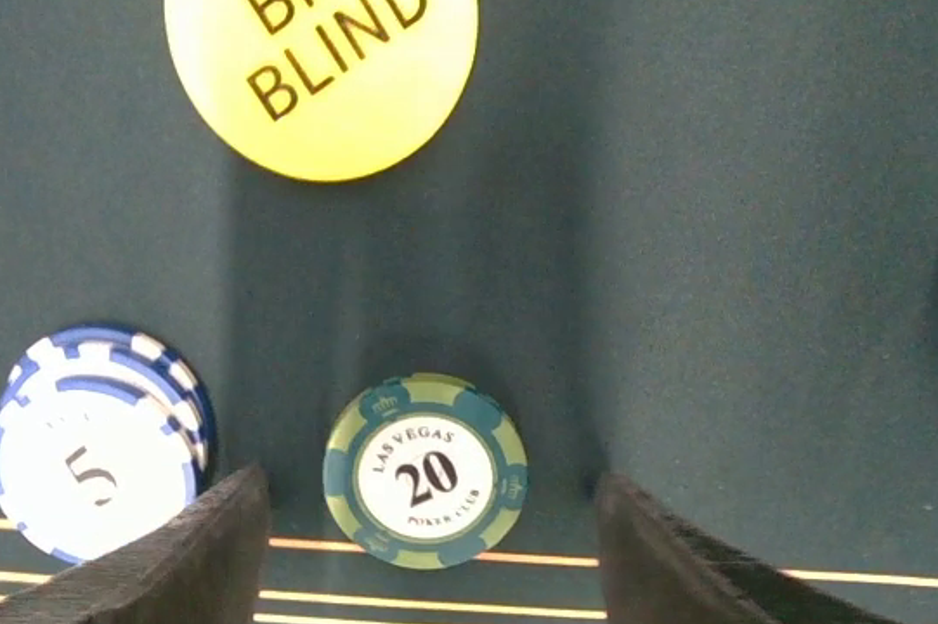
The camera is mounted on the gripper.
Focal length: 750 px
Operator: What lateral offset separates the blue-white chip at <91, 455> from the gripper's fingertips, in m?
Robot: Left by 0.064 m
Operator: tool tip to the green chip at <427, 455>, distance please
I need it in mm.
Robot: Approx. 9 mm
